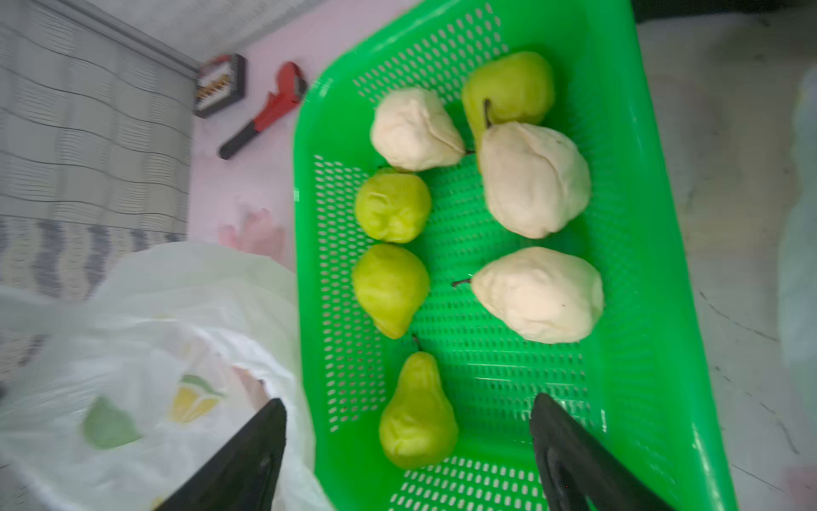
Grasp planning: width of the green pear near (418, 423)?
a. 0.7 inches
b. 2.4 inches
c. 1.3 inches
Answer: b. 2.4 inches
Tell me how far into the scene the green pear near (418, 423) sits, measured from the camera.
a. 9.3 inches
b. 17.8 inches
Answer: a. 9.3 inches
